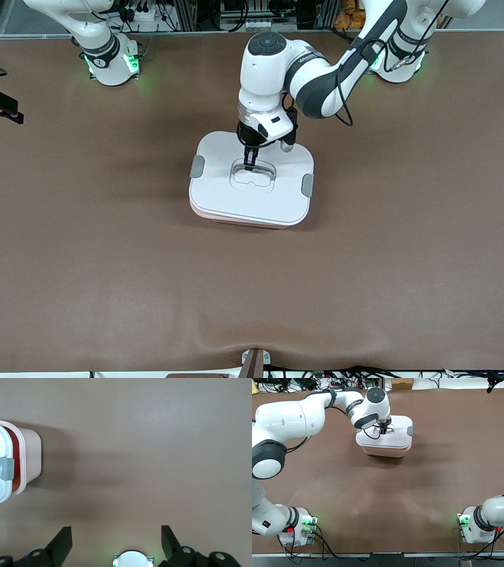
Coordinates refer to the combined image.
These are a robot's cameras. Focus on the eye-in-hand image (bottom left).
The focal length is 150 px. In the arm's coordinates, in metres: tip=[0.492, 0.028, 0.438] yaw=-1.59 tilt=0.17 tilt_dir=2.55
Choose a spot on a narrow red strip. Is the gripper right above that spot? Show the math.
Narrow red strip: pixel (15, 462)
Where the gripper would land: (133, 459)
Error right in the picture ≈ -0.347 m
Error up in the picture ≈ 0.017 m
Picture right, in the arm's axes = (cos(yaw), sin(yaw)) = (cos(-1.59), sin(-1.59)) = (-0.019, -1.000)
Picture up, in the arm's axes = (-sin(yaw), cos(yaw)) = (1.000, -0.019)
Move = error right * picture right + error up * picture up = -0.347 * (-0.019, -1.000) + 0.017 * (1.000, -0.019) = (0.024, 0.347) m
Target = tip + move = (0.492, 0.028) + (0.024, 0.347) = (0.516, 0.375) m
Length of the move = sqrt(0.024^2 + 0.347^2) = 0.348 m
Lined up (within 0.02 m)? 0.348 >= 0.02, so no
